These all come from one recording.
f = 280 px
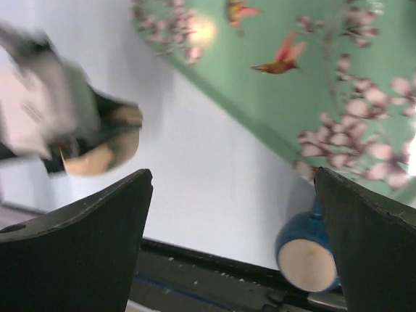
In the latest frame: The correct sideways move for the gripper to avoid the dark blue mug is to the left.
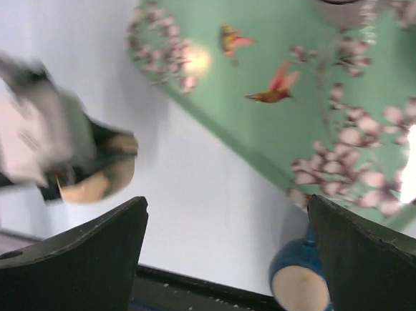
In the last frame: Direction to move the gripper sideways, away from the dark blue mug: left.
